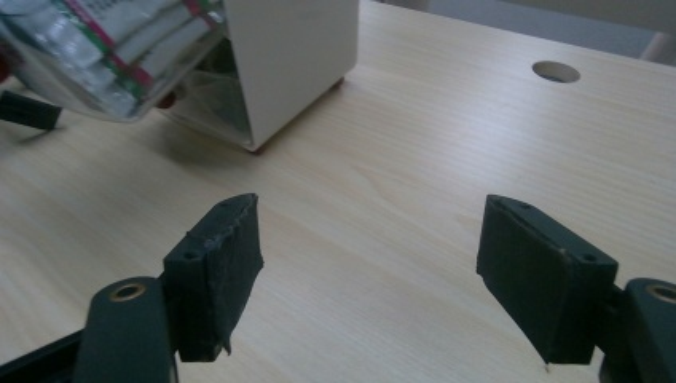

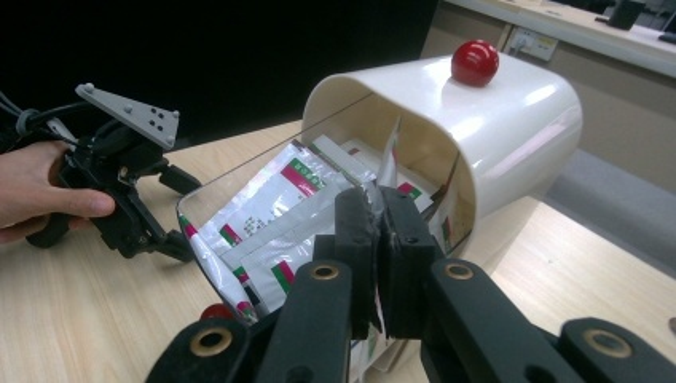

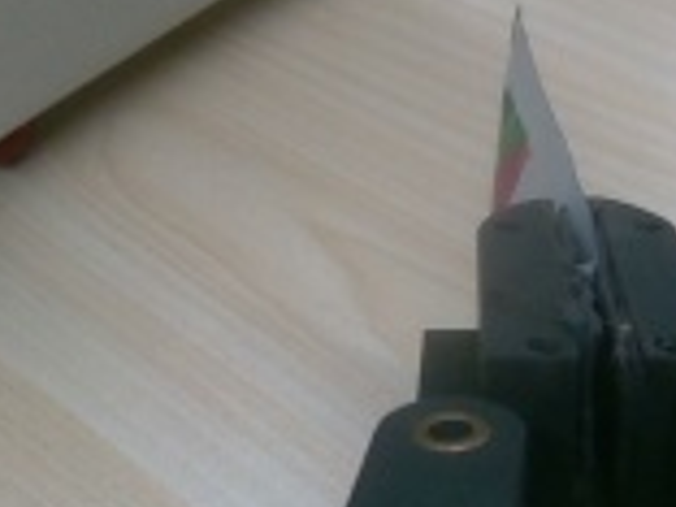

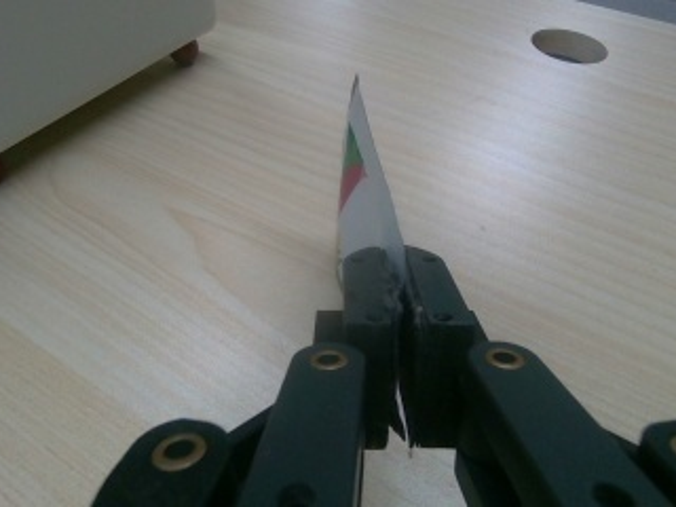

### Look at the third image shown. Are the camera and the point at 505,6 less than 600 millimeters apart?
Yes.

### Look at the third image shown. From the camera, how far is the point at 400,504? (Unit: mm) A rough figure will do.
63

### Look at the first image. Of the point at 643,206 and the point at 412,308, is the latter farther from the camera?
No.

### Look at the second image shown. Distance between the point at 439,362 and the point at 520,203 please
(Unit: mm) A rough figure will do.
164

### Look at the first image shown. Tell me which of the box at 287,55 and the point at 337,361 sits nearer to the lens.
point at 337,361

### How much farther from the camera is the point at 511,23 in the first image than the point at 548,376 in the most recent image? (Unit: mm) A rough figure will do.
1697

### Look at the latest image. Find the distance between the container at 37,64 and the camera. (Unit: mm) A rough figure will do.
180

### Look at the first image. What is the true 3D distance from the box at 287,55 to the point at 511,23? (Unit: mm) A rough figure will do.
1932

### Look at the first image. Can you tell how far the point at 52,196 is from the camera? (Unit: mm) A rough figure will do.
255

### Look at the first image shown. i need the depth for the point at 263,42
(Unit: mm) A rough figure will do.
222

